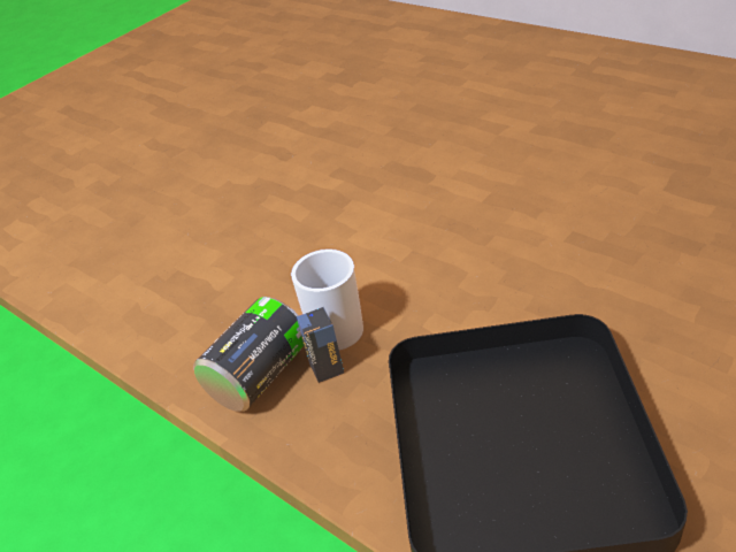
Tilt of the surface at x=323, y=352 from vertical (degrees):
0 deg
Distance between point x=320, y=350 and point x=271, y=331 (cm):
5 cm
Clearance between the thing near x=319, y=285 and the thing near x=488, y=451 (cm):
6 cm
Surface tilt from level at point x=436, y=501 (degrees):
0 deg
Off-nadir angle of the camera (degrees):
49 deg
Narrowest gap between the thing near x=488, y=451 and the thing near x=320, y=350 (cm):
5 cm
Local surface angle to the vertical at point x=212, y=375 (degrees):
1 deg
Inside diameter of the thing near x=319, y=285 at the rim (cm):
6 cm
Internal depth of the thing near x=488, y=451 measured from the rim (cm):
3 cm
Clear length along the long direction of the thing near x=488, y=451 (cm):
25 cm
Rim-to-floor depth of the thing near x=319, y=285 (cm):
9 cm
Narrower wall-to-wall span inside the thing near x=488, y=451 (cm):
23 cm
